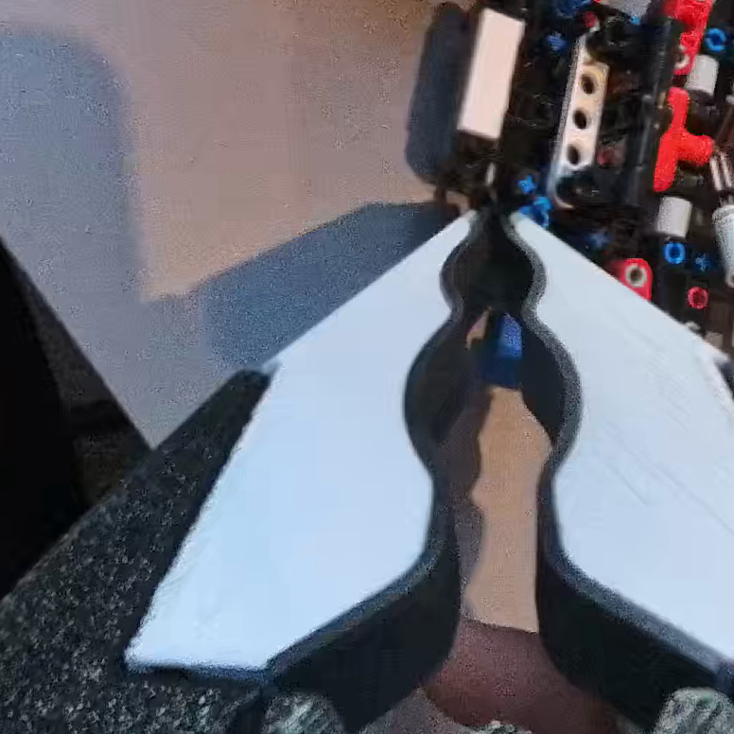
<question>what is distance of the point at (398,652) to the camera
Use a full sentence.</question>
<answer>Measured from the camera, the point at (398,652) is 74 millimeters away.</answer>
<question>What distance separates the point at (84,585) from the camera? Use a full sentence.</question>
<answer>In this image, the depth of the point at (84,585) is roughly 77 millimeters.</answer>
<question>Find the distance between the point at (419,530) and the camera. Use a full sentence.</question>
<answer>The point at (419,530) sits 77 millimeters from the camera.</answer>
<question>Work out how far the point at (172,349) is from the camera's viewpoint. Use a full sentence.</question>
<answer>The point at (172,349) is at a depth of 162 millimeters.</answer>
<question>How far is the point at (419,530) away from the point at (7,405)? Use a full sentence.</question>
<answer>The 3D distance between the point at (419,530) and the point at (7,405) comes to 339 millimeters.</answer>
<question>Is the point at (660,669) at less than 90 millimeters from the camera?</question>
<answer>yes</answer>
